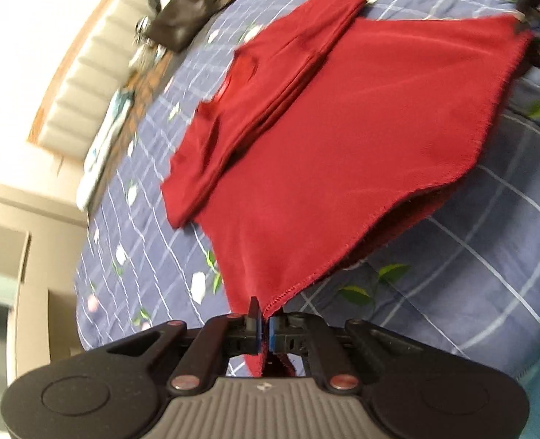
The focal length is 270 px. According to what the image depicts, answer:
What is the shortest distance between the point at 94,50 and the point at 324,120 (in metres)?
1.753

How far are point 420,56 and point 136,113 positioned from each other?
1185mm

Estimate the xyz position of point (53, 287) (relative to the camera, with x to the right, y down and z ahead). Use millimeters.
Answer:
(-1234, 361, 1137)

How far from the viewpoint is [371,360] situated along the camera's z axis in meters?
0.067

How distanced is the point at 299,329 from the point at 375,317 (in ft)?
0.476

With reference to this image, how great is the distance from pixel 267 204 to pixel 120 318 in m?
0.501

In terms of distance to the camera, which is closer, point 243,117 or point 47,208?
point 243,117

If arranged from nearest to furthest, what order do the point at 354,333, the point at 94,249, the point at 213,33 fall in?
1. the point at 354,333
2. the point at 213,33
3. the point at 94,249

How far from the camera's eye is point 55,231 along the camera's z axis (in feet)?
4.836

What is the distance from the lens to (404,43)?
239 millimetres

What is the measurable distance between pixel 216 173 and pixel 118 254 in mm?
414

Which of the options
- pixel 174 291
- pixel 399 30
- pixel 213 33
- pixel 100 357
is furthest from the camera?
pixel 213 33

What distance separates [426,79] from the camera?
21.1cm

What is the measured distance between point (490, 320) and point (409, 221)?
0.370 ft

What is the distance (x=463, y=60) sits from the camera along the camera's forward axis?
18.6 centimetres

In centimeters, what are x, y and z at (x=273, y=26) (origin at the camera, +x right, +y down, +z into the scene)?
(0.9, -39.1, 44.4)

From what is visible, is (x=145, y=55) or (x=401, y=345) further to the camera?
(x=145, y=55)

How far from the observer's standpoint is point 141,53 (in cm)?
124.2

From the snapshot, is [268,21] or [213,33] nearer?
[268,21]

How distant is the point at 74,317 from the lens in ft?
4.126

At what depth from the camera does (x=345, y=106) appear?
10.83 inches

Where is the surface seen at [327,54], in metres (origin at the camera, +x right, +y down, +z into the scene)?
(0.083, -0.239, 0.332)

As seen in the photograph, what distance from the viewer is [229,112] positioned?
1.300 ft
